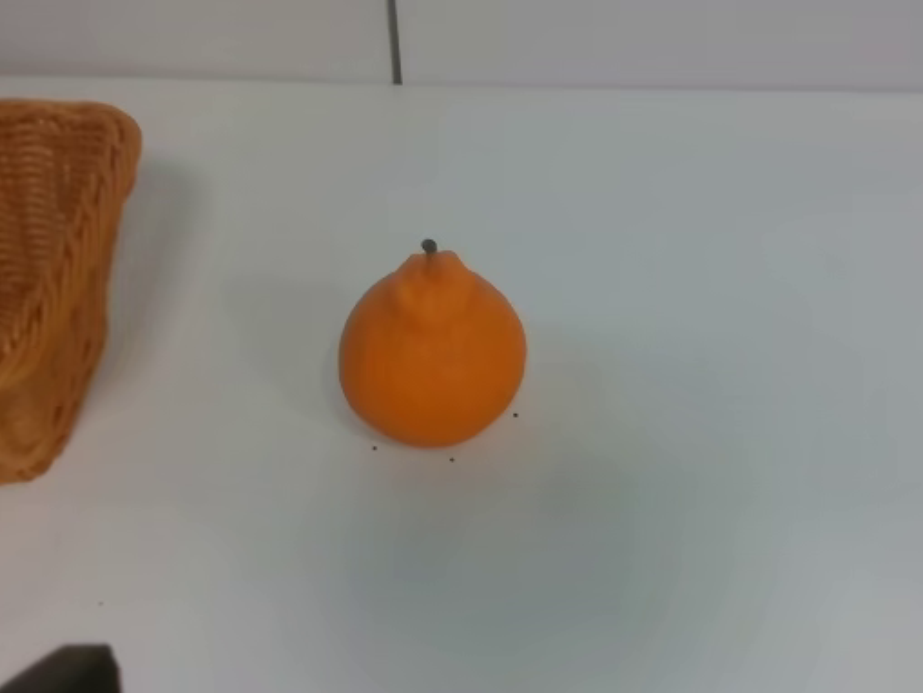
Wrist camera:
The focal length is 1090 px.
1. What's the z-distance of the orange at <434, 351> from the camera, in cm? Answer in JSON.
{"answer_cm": 45.0}
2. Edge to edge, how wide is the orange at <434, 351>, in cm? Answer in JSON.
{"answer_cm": 7.7}
